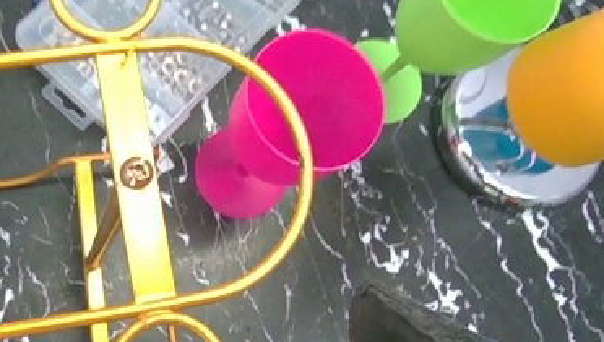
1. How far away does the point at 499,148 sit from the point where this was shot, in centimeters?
61.2 centimeters
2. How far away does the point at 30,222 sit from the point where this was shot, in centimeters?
49.6 centimeters
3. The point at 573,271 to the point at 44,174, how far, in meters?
0.441 meters
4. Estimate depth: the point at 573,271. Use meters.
0.636 meters
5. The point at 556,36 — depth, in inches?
16.3 inches
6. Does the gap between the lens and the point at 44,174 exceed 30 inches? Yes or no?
No
